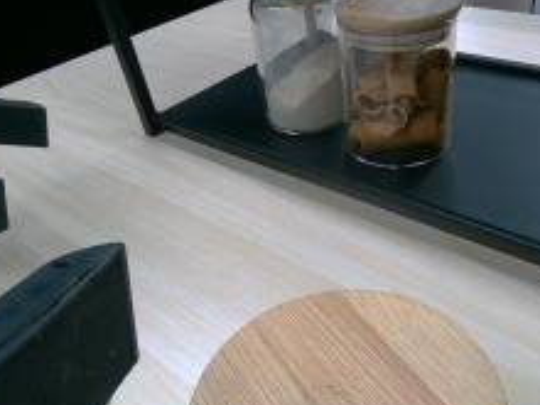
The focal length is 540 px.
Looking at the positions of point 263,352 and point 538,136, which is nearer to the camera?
point 263,352

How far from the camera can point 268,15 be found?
341 millimetres

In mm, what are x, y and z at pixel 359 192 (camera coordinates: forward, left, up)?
(303, -52, 5)

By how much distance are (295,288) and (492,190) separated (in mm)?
126

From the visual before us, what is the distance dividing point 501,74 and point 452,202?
174 mm

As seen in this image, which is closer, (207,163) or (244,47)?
(207,163)

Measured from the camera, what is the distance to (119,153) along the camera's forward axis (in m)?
0.397

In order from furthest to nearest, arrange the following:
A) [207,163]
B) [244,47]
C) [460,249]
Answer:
[244,47] → [207,163] → [460,249]

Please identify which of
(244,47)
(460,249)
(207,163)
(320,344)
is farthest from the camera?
(244,47)

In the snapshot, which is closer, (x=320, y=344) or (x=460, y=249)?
(x=320, y=344)

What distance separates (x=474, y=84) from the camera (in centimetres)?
39.6

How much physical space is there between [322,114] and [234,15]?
34.4cm

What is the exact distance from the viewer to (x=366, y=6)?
0.298 metres

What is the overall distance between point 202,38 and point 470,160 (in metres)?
0.374

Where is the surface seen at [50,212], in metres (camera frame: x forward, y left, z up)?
(0.348, 0.135, -0.007)

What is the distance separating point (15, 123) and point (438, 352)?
264 mm

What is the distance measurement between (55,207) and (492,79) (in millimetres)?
324

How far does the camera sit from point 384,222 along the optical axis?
0.940 feet

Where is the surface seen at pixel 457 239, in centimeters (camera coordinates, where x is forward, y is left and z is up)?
(26.5, -9.7, -1.9)

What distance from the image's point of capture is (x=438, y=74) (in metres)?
0.294

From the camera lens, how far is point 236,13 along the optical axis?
25.95 inches

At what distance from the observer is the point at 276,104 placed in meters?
0.366

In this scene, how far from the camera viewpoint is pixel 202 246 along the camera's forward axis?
0.292 meters
